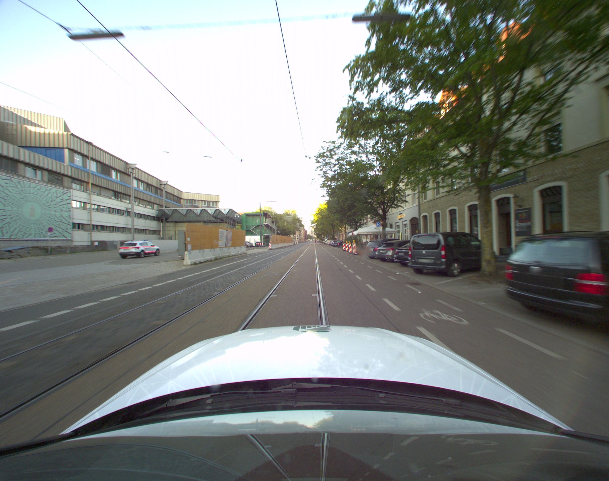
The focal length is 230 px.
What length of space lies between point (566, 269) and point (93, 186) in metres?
48.0

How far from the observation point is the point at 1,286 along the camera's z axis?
8.81m

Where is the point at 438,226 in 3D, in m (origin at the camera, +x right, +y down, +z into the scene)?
(11.47, -1.06, 20.14)

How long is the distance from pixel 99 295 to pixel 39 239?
3005cm

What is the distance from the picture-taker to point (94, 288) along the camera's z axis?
9066 millimetres

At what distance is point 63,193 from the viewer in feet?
94.7

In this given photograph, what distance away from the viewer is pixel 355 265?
13.7 m

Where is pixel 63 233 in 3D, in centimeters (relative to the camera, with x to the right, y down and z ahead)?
(-3087, -71, 2868)

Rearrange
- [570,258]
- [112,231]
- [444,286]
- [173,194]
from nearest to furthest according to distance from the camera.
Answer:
[570,258], [444,286], [112,231], [173,194]

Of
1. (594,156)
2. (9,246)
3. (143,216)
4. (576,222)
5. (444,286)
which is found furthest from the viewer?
(143,216)

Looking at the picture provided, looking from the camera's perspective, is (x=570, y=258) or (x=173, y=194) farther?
(x=173, y=194)

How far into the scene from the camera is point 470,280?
7.92 m

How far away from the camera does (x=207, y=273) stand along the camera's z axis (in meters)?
11.7

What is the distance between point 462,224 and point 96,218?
46396 millimetres

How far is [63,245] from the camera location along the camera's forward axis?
94.4 ft

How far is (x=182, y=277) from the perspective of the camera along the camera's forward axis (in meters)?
10.8

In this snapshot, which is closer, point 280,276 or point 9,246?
point 280,276

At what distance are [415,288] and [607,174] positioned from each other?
835 cm

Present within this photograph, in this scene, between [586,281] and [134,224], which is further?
[134,224]

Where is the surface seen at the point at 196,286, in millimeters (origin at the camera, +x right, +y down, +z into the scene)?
(-3987, 1667, 8094)

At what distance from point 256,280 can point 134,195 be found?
47.2 m

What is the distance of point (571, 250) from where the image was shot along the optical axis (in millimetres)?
3713

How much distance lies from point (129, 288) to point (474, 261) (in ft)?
44.2
